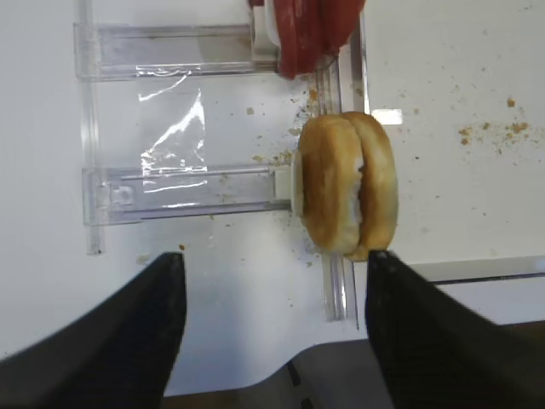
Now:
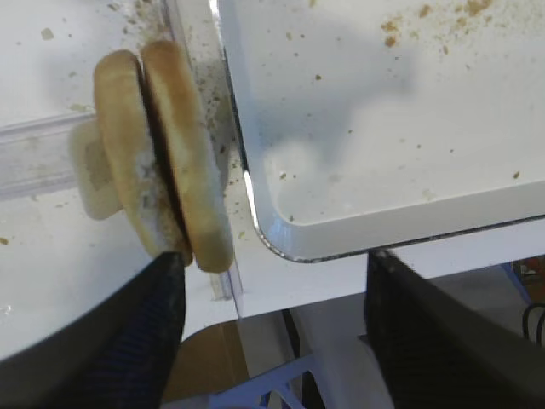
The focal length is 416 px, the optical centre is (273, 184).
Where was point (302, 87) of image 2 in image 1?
[406, 163]
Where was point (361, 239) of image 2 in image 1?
[448, 275]
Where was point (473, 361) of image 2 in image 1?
on the gripper
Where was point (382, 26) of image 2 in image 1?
[459, 132]
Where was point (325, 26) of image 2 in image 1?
[423, 127]
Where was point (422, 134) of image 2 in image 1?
[487, 205]
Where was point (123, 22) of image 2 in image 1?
[298, 110]
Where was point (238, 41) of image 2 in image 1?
hidden
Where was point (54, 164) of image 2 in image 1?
[233, 194]
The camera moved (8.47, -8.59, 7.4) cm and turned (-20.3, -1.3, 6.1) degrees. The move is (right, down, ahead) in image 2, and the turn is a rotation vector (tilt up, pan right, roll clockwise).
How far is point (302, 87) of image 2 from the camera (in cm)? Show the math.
Match in image 1: (406, 163)
Lens distortion: small
Corrected for the turn = (406, 163) rotated by (20.3, 1.3, -6.1) degrees = (418, -12)
Disparity in x = 418 − 302 = 116 px
Pixels from centre = 418 − 273 = 145 px
Depth = (focal length × move right − pixels from centre × move ahead) ÷ disparity = (416 × 8.47 − 145 × 7.4) ÷ 116 = (3523.52 − 1073) ÷ 116 = 2450.52 ÷ 116 = 21.1 cm
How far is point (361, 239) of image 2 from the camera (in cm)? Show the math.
Match in image 1: (448, 275)
Lens distortion: small
Corrected for the turn = (448, 275) rotated by (20.3, 1.3, -6.1) degrees = (459, 106)
Disparity in y = 106 − 239 = -133 px
Pixels from centre = 106 − 184 = -78 px
Depth = (focal length × move down − pixels from centre × move ahead) ÷ disparity = (416 × (-8.59) − (-78) × 7.4) ÷ (-133) = (-3573.44 − (-577.2)) ÷ (-133) = -2996.24 ÷ (-133) = 22.5 cm
